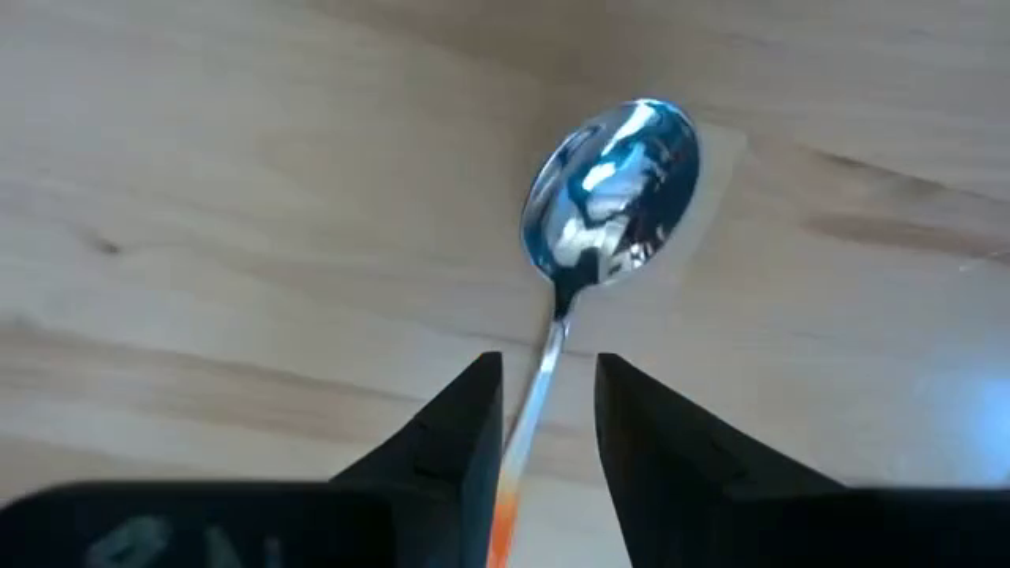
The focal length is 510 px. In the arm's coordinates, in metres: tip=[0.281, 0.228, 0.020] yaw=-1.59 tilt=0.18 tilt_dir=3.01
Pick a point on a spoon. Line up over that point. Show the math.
Spoon: pixel (608, 177)
Spot straight below the gripper: (543, 306)
Gap right in the picture ≈ 0.011 m
Gap up in the picture ≈ 0.035 m
Picture right, in the arm's axes = (cos(yaw), sin(yaw)) = (cos(-1.59), sin(-1.59)) = (-0.019, -1.000)
Picture up, in the arm's axes = (-sin(yaw), cos(yaw)) = (1.000, -0.019)
Move = gap right * picture right + gap up * picture up = 0.011 * (-0.019, -1.000) + 0.035 * (1.000, -0.019) = (0.035, -0.012) m
New position = tip + move = (0.281, 0.228) + (0.035, -0.012) = (0.316, 0.216) m
Length of the move = sqrt(0.035^2 + (-0.012)^2) = 0.037 m
Lined up to begin with (within 0.02 m)? 0.037 >= 0.02, so no
